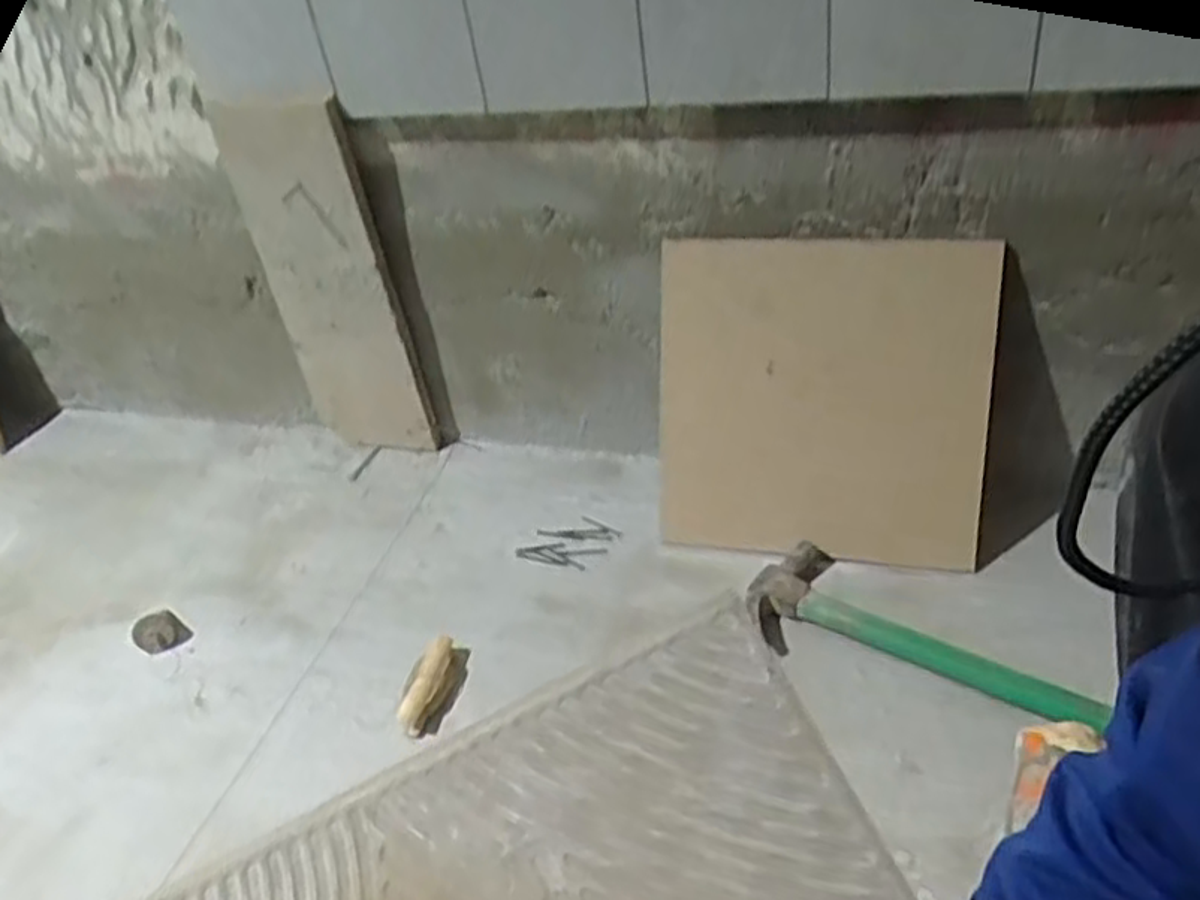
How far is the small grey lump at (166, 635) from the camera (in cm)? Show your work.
Edges: (134, 644), (182, 621)
Real size ~ 5.2 cm
Size in pixels = sqrt((182 - 134)**2 + (644 - 621)**2) = 53 px
Focal length ~ 930 px
Distance from the camera = focal length * real size / size in pixels = 930 * 5.2 / 53 = 91.2 cm
